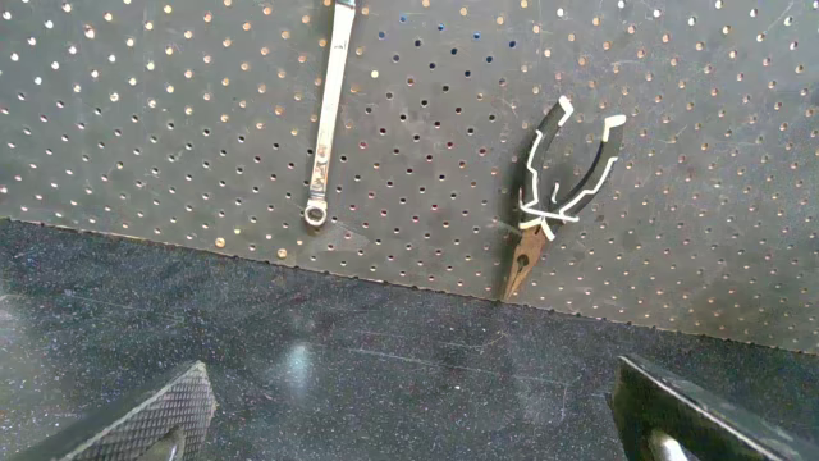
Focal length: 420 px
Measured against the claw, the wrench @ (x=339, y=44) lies left.
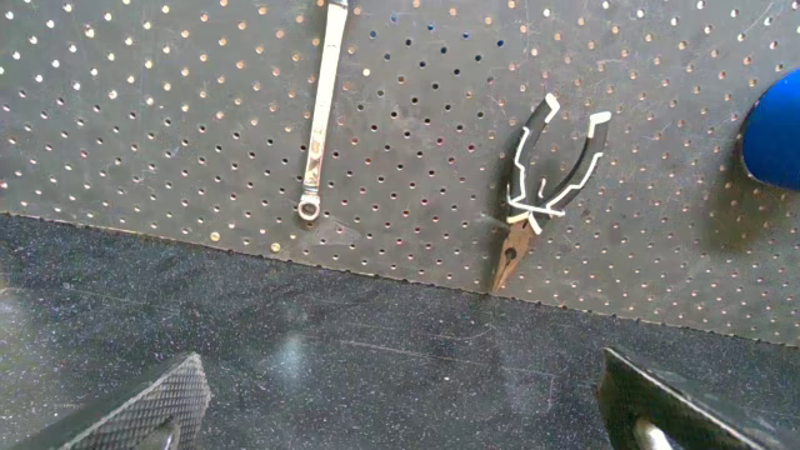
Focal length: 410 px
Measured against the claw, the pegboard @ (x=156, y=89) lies left.
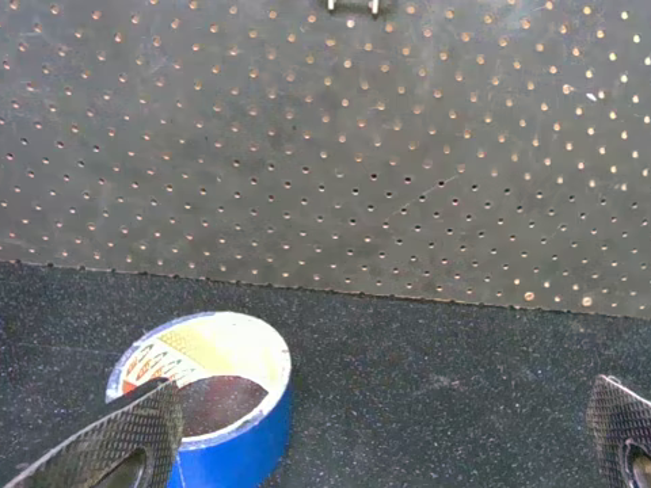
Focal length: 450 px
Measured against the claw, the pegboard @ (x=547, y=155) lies right.
